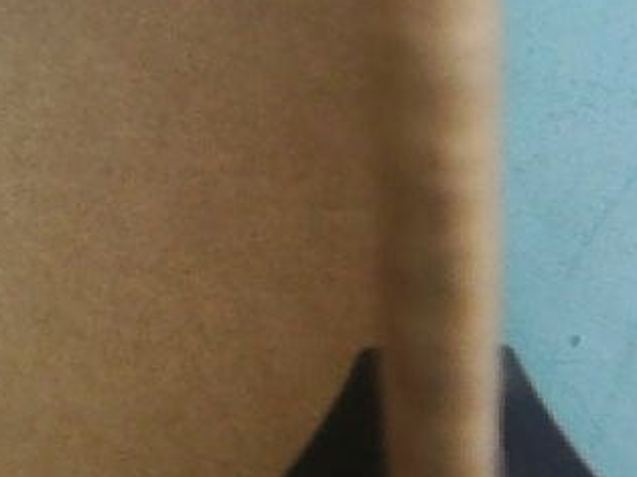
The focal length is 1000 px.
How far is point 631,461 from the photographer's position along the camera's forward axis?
1.226ft

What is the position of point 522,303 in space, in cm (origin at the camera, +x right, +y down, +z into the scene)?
(8.1, 2.6, 39.4)

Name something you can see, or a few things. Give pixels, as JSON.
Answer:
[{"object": "cover", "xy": [441, 122]}]

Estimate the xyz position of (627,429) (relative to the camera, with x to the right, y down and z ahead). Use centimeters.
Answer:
(11.7, 7.2, 37.6)

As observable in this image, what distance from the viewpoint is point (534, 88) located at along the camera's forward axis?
0.413 metres

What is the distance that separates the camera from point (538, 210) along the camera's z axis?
1.316ft

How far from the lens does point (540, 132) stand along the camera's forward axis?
1.339 feet

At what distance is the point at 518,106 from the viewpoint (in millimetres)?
412

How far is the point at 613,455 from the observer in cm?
37.5

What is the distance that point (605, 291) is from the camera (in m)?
0.389

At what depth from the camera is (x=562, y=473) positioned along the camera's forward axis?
0.300 ft
